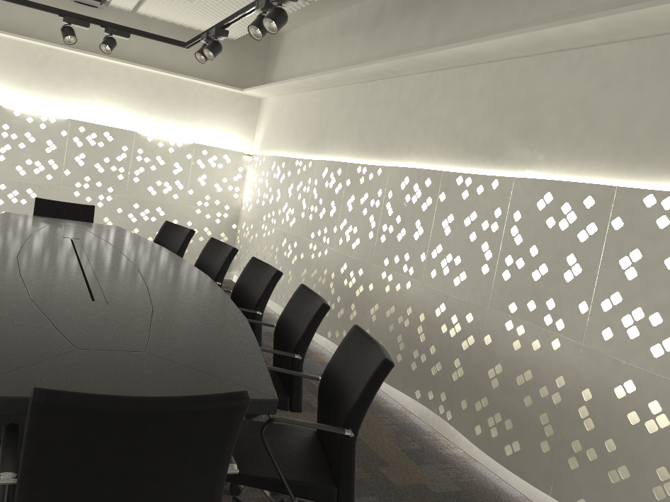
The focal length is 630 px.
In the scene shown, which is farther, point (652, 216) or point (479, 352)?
point (479, 352)

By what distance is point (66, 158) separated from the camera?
5.97 meters

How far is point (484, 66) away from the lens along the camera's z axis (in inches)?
135

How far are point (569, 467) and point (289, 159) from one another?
381 cm

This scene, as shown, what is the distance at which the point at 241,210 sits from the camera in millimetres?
6751

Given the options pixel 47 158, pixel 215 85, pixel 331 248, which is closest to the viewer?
pixel 331 248

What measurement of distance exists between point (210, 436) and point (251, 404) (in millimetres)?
263

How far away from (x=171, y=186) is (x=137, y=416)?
5.49 meters

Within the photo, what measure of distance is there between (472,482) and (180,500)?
1.89 meters

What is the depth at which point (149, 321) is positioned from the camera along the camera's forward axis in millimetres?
2115

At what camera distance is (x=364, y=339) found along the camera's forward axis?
2.05 metres

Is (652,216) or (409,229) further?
(409,229)

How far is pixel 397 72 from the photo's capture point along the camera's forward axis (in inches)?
161

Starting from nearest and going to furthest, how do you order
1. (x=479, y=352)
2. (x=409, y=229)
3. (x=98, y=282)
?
(x=98, y=282) → (x=479, y=352) → (x=409, y=229)

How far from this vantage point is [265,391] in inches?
64.2

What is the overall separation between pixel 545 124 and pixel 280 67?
3.95 m

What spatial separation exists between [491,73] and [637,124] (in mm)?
1036

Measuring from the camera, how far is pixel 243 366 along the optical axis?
181 centimetres

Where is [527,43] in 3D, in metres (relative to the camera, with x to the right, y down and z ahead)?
(0.90, -0.96, 2.90)

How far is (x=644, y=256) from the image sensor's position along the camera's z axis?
235 centimetres

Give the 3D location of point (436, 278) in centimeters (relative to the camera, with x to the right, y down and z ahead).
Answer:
(56, 15, 346)

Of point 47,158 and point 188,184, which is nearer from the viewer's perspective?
point 47,158

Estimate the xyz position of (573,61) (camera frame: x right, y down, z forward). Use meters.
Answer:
(1.09, -0.87, 2.86)
